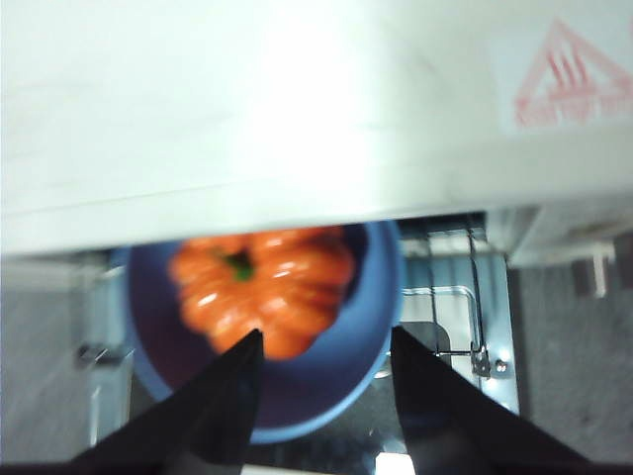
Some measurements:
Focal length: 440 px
How far does the pumpkin seen at <263, 281> lie from the point of view of this shot, in mm? Just the number. 181
How far does the point at <22, 133> lie from the point of view of this shot, in mm? Just the number. 133
How far does the point at <335, 99> lie from the point of view of this shot, in mm? Just the number. 102
How far does the point at <245, 420> lie from the point of view of this shot, in mm? Just the number. 105
How far does the point at <588, 437> lie from the point of view of this shot, in mm? Just the number. 248
How far does the point at <205, 278> lie from the point of view of this shot, in mm? Just the number. 192
